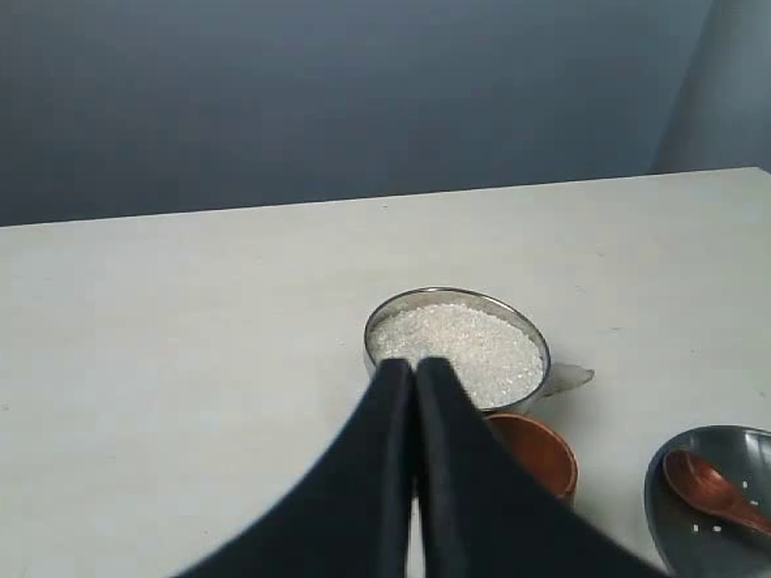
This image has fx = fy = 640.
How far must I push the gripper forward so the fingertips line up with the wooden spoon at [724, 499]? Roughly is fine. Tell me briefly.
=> Looks like 10 in.
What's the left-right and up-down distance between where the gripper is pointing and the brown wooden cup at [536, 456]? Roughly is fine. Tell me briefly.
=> Adjust 3 in to the right and 8 in down.
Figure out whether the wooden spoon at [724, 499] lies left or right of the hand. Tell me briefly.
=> I'm going with right.
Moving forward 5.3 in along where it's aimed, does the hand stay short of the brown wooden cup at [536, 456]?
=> Yes
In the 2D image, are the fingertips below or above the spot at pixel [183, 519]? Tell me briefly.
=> In the 2D image, the fingertips are above the spot at pixel [183, 519].
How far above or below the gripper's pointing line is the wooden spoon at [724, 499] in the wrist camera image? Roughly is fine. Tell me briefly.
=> About 10 in down.
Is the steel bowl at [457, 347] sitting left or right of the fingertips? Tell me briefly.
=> Right, as far as I can tell.
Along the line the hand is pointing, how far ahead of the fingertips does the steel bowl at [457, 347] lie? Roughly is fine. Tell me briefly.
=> The steel bowl at [457, 347]: 13 in.
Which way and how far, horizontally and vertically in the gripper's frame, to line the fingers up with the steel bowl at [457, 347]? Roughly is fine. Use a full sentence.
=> The gripper should go 2 in to the right and 7 in down.
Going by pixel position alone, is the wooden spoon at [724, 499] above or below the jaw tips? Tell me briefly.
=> In the picture, the wooden spoon at [724, 499] is below the jaw tips.
